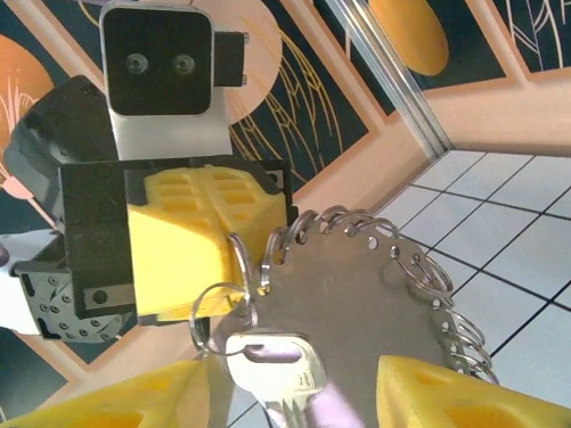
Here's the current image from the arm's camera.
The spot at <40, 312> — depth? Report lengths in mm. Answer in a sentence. The scene depth at the spot at <40, 312> is 286 mm.
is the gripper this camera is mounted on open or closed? It's open, with its two fingers apart at the bottom of the view.
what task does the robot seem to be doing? It looks like two arms are handling a key on a metal ring, maybe passing it from one to the other.
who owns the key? can't tell from the photo
